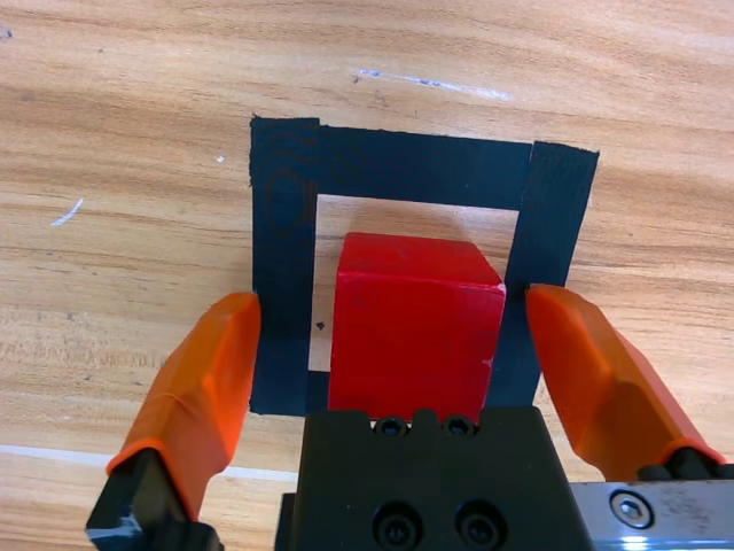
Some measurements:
The spot at (481,335) — depth? (Unit: centimetres) Leave out the unit. 10.7
How far is the black tape rectangle at (419,165) from me, looking through this camera? (Unit: centimetres) Leave out the unit. 13.5
Which is closer: the spot at (145,318), the red cube at (414,319)? red cube at (414,319)
Need the farther of the spot at (47,119) and the spot at (694,346) from the camera. spot at (694,346)
Along the viewing direction, how far away is the spot at (689,148)? (Unit: centimetres) Leave out the unit. 13.1
Depth-wise, which is further back, the spot at (599,88) or the spot at (523,490)? spot at (599,88)
What's the straight distance from the black tape rectangle at (419,165) over to the red cube at (414,319)? (Unit: centimetres) Leave out the unit. 5.2
Tell me the distance between the spot at (481,335) and the spot at (689,148). (Unit: centimetres) Leave out the unit. 8.9
